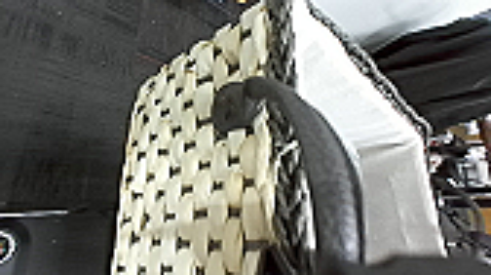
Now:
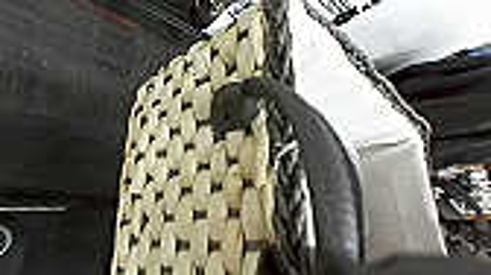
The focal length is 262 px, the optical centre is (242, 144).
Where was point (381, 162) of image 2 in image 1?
[382, 161]
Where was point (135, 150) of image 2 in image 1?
moved
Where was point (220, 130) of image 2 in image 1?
moved
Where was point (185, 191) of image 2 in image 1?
moved
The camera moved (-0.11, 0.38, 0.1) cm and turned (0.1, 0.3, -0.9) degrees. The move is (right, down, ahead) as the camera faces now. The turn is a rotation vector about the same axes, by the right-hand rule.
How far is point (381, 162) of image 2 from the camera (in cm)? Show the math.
Same point in image 1: (382, 161)
Lens distortion: small
With the camera's turn undone = (382, 161) rotated by (-0.1, -0.3, 0.9) degrees = (380, 164)
Disparity in y = 164 - 162 = 2 px, too small to triangulate
Estimated depth ~ 40.6 cm
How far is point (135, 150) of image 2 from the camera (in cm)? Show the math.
Same point in image 1: it moved, so can't triangulate
Estimated depth ~ 22.7 cm
